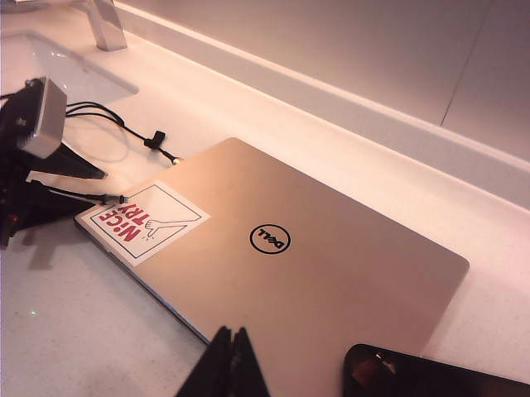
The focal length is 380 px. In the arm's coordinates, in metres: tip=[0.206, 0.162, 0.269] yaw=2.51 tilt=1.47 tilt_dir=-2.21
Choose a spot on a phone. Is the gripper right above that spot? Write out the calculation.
Phone: pixel (414, 376)
Going straight down, the gripper lands: below the picture
Offset right in the picture ≈ 0.129 m
Offset up in the picture ≈ 0.087 m
Picture right, in the arm's axes = (cos(yaw), sin(yaw)) = (cos(2.51), sin(2.51)) = (-0.807, 0.590)
Picture up, in the arm's axes = (-sin(yaw), cos(yaw)) = (-0.590, -0.807)
Move = offset right × picture right + offset up × picture up = 0.129 × (-0.807, 0.590) + 0.087 × (-0.590, -0.807) = (-0.155, 0.006) m
New position = tip + move = (0.206, 0.162) + (-0.155, 0.006) = (0.051, 0.168) m
Distance to move = √((-0.155)² + 0.006²) = 0.155 m
Lined up (within 0.02 m)? 0.155 ≥ 0.02, so no
